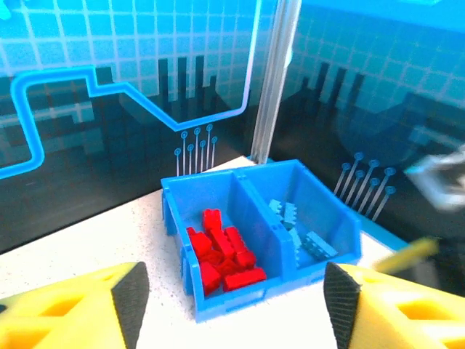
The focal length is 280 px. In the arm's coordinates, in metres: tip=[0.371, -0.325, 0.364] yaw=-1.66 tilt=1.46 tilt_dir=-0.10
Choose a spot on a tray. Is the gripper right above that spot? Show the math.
Tray: pixel (240, 300)
Spot straight below the gripper: below the picture
Offset right in the picture ≈ 0.047 m
Offset up in the picture ≈ 0.190 m
Picture right, in the arm's axes = (cos(yaw), sin(yaw)) = (cos(-1.66), sin(-1.66)) = (-0.089, -0.996)
Picture up, in the arm's axes = (-sin(yaw), cos(yaw)) = (0.996, -0.089)
Move = offset right × picture right + offset up × picture up = 0.047 × (-0.089, -0.996) + 0.190 × (0.996, -0.089) = (0.185, -0.064) m
New position = tip + move = (0.371, -0.325) + (0.185, -0.064) = (0.556, -0.389) m
Distance to move = √(0.185² + (-0.064)²) = 0.196 m
Lined up (within 0.02 m)? 0.196 ≥ 0.02, so no
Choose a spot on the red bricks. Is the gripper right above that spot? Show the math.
Red bricks: pixel (221, 255)
Spot straight below the gripper: below the picture
Offset right in the picture ≈ 0.014 m
Offset up in the picture ≈ 0.281 m
Picture right, in the arm's axes = (cos(yaw), sin(yaw)) = (cos(-1.66), sin(-1.66)) = (-0.089, -0.996)
Picture up, in the arm's axes = (-sin(yaw), cos(yaw)) = (0.996, -0.089)
Move = offset right × picture right + offset up × picture up = 0.014 × (-0.089, -0.996) + 0.281 × (0.996, -0.089) = (0.279, -0.039) m
New position = tip + move = (0.371, -0.325) + (0.279, -0.039) = (0.650, -0.364) m
Distance to move = √(0.279² + (-0.039)²) = 0.282 m
Lined up (within 0.02 m)? 0.282 ≥ 0.02, so no
